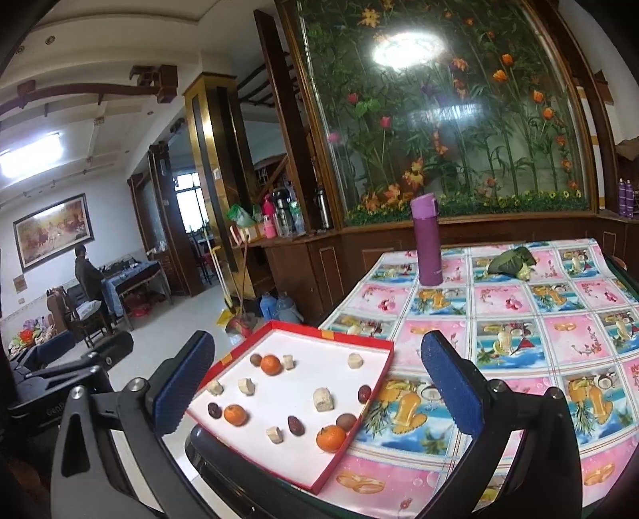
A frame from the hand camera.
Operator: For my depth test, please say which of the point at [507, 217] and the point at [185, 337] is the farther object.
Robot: the point at [185, 337]
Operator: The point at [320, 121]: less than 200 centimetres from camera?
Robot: yes
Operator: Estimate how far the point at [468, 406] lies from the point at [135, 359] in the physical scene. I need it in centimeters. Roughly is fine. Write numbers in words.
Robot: two hundred eighty-three centimetres
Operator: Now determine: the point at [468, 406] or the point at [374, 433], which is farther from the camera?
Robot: the point at [374, 433]
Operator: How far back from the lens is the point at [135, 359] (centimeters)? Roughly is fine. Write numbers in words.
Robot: one hundred ninety centimetres
